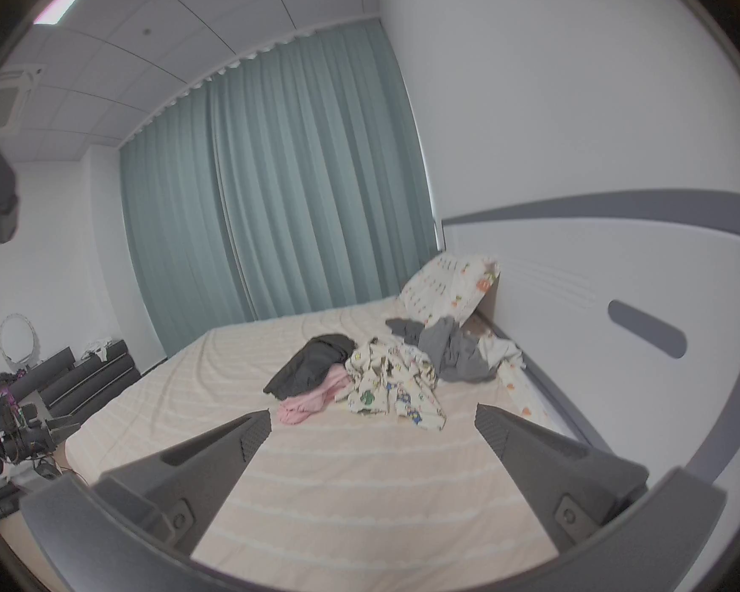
Q1. For this image, determine the depth of the spot at pixel (207,223).
Options: 1.10m | 1.57m
A1. 1.57m

Q2. For this image, determine the depth of the spot at pixel (213,126).
Options: 0.82m | 1.91m | 1.25m | 2.92m
A2. 1.25m

Q3. For this image, determine the depth of the spot at pixel (301,129).
Options: 0.64m | 1.31m | 0.31m
A3. 1.31m

Q4. For this image, determine the depth of the spot at pixel (237,187).
Options: 0.75m | 1.46m
A4. 1.46m

Q5. For this image, determine the depth of the spot at pixel (386,184).
Options: 2.94m | 5.77m | 1.50m
A5. 1.50m

